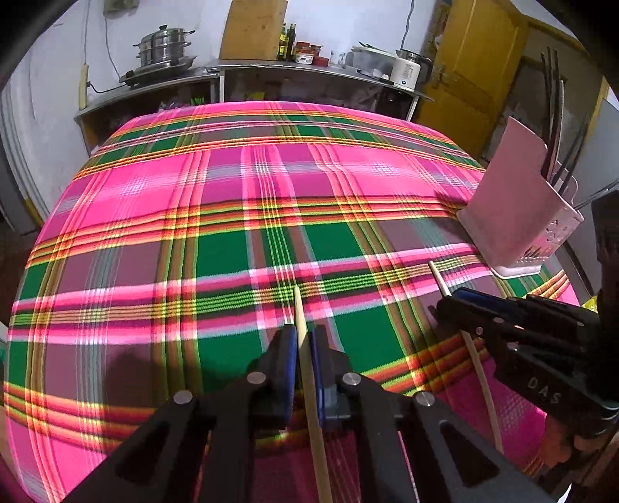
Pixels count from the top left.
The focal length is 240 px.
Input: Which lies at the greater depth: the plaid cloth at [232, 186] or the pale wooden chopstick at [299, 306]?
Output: plaid cloth
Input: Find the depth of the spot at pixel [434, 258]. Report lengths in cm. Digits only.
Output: 18.2
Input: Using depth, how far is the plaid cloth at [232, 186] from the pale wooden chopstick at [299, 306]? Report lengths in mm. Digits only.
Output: 126
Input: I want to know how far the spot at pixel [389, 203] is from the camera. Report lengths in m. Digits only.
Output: 0.214
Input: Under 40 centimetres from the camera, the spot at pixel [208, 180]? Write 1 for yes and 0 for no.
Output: 1
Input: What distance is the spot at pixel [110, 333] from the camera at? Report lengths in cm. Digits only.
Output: 10.4
